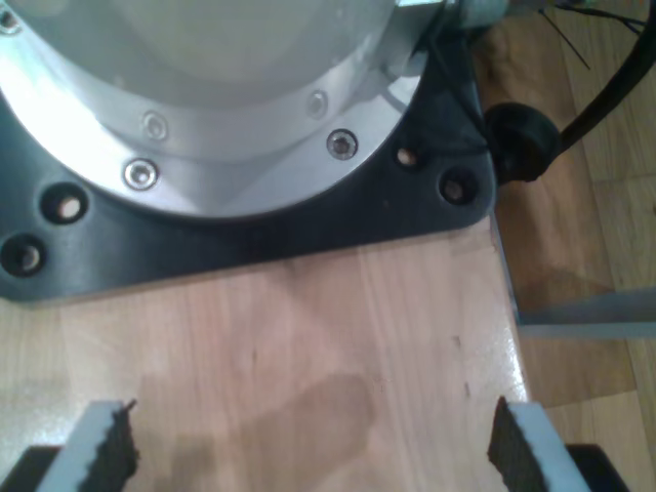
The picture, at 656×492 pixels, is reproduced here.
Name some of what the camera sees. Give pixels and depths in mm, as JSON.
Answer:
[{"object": "black base plate", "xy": [256, 231], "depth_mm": 162}, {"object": "pale bench", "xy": [338, 338], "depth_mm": 182}]

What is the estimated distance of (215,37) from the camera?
0.262 ft

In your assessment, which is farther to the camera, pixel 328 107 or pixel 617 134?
pixel 617 134

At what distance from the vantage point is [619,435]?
92.7 cm

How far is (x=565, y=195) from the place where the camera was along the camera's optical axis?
98.5cm

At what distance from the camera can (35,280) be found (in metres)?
0.17

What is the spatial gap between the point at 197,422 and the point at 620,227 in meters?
0.96

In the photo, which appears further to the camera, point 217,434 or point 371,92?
point 217,434

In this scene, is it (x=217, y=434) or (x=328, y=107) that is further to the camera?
(x=217, y=434)

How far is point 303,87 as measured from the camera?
10.3 centimetres

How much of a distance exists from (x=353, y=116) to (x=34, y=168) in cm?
8.5

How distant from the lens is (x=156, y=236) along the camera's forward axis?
16.2cm

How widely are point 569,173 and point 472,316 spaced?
880 millimetres

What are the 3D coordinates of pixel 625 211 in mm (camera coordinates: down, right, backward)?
(-62, 468, -995)

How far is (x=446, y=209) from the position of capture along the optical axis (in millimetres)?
186

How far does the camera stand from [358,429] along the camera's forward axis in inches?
7.07

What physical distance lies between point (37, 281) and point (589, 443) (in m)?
0.92

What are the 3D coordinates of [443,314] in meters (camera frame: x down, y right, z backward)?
(0.019, 0.034, -0.187)
